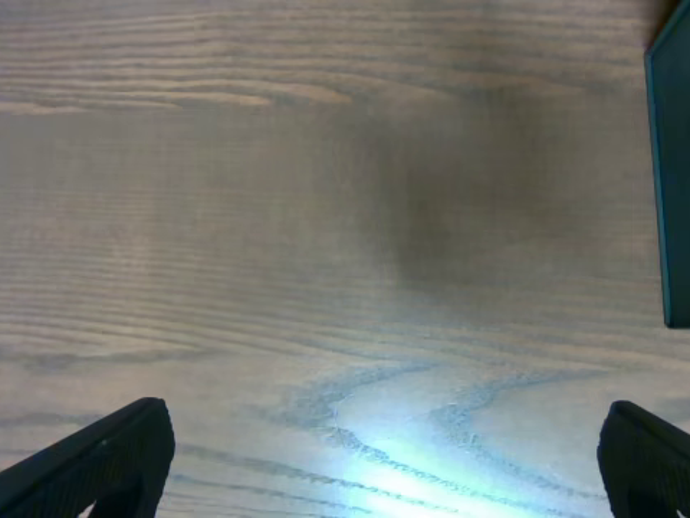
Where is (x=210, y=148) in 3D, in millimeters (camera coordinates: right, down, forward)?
(-98, -81, 352)

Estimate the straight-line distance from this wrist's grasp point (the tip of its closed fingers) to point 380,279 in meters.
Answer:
0.216

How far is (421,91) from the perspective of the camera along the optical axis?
1.063 feet

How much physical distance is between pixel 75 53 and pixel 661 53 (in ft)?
1.423

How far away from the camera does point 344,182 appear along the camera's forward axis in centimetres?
32.6

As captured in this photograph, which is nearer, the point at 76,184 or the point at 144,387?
the point at 144,387

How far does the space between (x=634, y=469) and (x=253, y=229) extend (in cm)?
28.7

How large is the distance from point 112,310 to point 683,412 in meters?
0.380

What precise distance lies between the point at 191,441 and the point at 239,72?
0.871ft

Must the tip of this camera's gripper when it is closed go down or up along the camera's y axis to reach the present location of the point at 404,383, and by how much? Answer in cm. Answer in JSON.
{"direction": "down", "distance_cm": 4.5}

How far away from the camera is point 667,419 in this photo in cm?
25.8

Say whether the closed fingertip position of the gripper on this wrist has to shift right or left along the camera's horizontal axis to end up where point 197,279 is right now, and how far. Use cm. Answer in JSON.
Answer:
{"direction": "left", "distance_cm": 11.0}

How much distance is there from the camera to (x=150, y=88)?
1.221 feet

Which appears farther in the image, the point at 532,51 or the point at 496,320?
the point at 532,51

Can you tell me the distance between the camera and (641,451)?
0.075 metres

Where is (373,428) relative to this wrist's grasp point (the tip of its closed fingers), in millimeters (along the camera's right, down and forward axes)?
(12, 73, 200)

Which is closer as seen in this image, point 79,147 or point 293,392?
point 293,392

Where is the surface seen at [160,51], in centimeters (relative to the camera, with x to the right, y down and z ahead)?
(-14.4, -16.3, 37.6)

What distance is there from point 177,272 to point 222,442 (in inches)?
4.76

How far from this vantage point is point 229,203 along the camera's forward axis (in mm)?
342

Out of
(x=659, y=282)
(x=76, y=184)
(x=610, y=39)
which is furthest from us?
(x=76, y=184)

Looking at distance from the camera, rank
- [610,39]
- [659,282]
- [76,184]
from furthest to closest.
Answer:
1. [76,184]
2. [610,39]
3. [659,282]

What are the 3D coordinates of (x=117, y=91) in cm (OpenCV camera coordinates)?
(-17.8, -13.1, 37.9)

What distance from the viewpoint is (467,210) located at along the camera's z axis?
304 mm

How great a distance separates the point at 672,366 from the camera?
262 millimetres

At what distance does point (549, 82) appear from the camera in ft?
1.001

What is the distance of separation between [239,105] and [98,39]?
0.141 m
